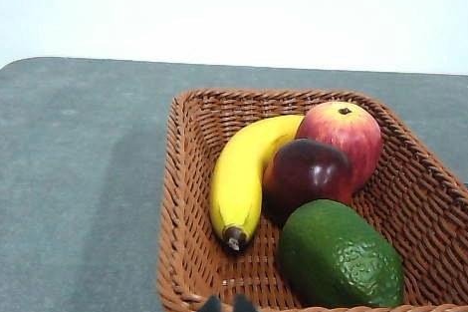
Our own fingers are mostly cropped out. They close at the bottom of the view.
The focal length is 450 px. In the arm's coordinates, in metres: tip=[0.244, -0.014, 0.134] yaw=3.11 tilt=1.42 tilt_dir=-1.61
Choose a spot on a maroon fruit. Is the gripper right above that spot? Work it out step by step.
Maroon fruit: at (308, 172)
Going straight down, the gripper lands: below the picture
Error right in the picture ≈ 0.055 m
Error up in the picture ≈ 0.182 m
Picture right, in the arm's axes = (cos(yaw), sin(yaw)) = (cos(3.11), sin(3.11)) = (-1.000, 0.032)
Picture up, in the arm's axes = (-sin(yaw), cos(yaw)) = (-0.032, -1.000)
Move = error right × picture right + error up × picture up = 0.055 × (-1.000, 0.032) + 0.182 × (-0.032, -1.000) = (-0.061, -0.180) m
New position = tip + move = (0.244, -0.014) + (-0.061, -0.180) = (0.183, -0.194) m
Distance to move = √((-0.061)² + (-0.180)²) = 0.190 m
Lined up (within 0.02 m)? 0.190 ≥ 0.02, so no
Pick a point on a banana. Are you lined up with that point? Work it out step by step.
Banana: at (241, 174)
Going straight down, the gripper lands: below the picture
Error right in the picture ≈ 0.012 m
Error up in the picture ≈ 0.195 m
Picture right, in the arm's axes = (cos(yaw), sin(yaw)) = (cos(3.11), sin(3.11)) = (-1.000, 0.032)
Picture up, in the arm's axes = (-sin(yaw), cos(yaw)) = (-0.032, -1.000)
Move = error right × picture right + error up × picture up = 0.012 × (-1.000, 0.032) + 0.195 × (-0.032, -1.000) = (-0.018, -0.195) m
New position = tip + move = (0.244, -0.014) + (-0.018, -0.195) = (0.226, -0.209) m
Distance to move = √((-0.018)² + (-0.195)²) = 0.196 m
Lined up (within 0.02 m)? 0.196 ≥ 0.02, so no
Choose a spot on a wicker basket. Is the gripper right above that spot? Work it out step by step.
Wicker basket: at (460, 258)
Going straight down, the gripper lands: below the picture
Error right in the picture ≈ 0.140 m
Error up in the picture ≈ 0.124 m
Picture right, in the arm's axes = (cos(yaw), sin(yaw)) = (cos(3.11), sin(3.11)) = (-1.000, 0.032)
Picture up, in the arm's axes = (-sin(yaw), cos(yaw)) = (-0.032, -1.000)
Move = error right × picture right + error up × picture up = 0.140 × (-1.000, 0.032) + 0.124 × (-0.032, -1.000) = (-0.144, -0.120) m
New position = tip + move = (0.244, -0.014) + (-0.144, -0.120) = (0.100, -0.134) m
Distance to move = √((-0.144)² + (-0.120)²) = 0.187 m
Lined up (within 0.02 m)? 0.187 ≥ 0.02, so no
